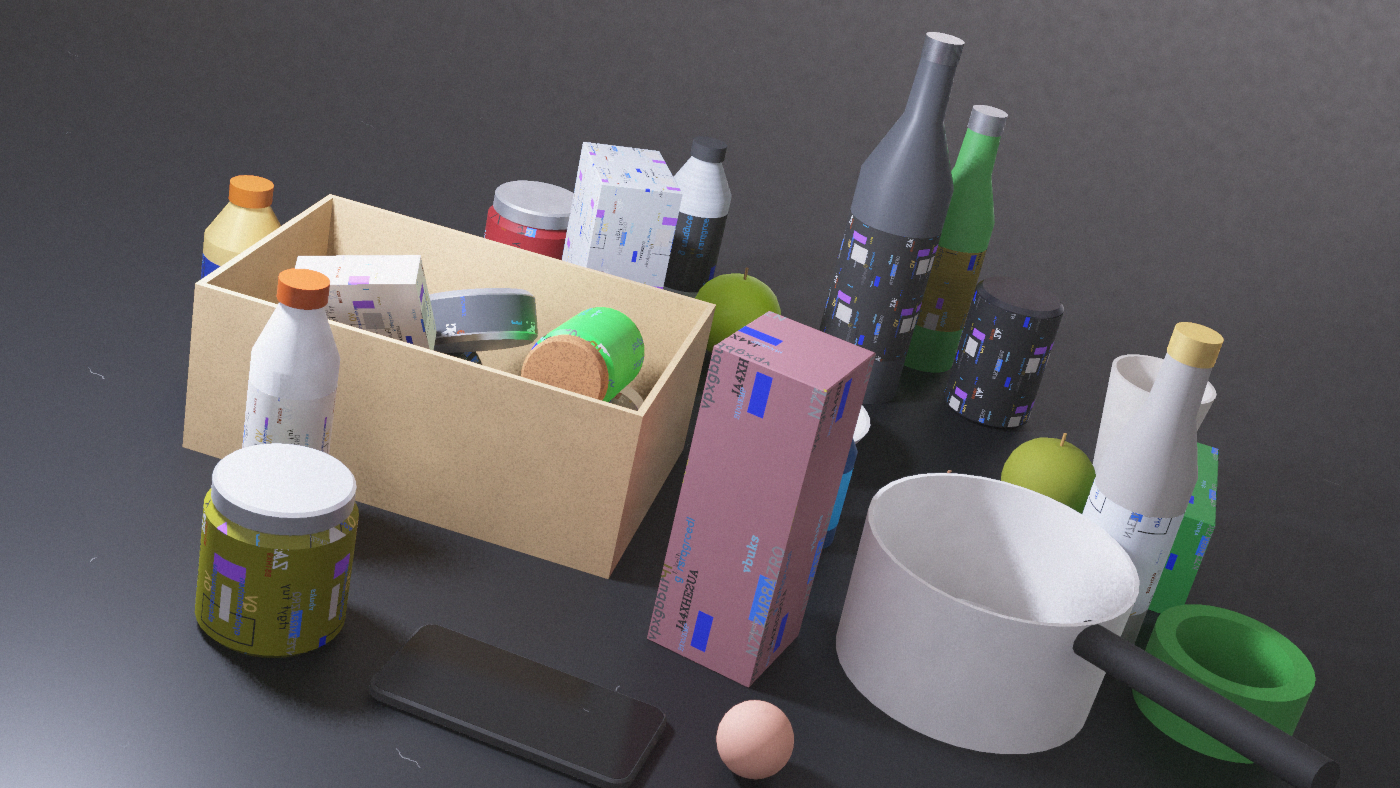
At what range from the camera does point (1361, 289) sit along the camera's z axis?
6.394ft

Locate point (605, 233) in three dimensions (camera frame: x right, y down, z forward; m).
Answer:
(-0.070, -0.119, 1.253)

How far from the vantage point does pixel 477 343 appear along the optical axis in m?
1.16

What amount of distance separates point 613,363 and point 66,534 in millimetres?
353

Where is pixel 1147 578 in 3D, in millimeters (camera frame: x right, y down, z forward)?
(288, 119, 1093)

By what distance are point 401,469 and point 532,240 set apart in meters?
0.33

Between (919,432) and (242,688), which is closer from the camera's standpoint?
(242,688)

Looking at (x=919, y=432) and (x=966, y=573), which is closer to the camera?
(x=966, y=573)

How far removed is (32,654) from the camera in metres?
0.91

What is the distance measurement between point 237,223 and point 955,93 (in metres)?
1.39

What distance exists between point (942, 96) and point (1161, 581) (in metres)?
0.41

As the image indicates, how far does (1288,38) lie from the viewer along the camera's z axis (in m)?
3.25

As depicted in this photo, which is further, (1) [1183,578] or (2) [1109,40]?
(2) [1109,40]

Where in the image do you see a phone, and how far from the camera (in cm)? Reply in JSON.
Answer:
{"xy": [520, 706], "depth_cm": 94.3}

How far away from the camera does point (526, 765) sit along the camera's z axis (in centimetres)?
91.3

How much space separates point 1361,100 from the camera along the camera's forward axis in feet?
9.43

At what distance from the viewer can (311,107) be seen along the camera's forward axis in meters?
1.77

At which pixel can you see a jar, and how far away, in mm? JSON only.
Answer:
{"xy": [276, 550], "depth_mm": 911}

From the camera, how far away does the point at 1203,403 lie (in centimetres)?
129.8
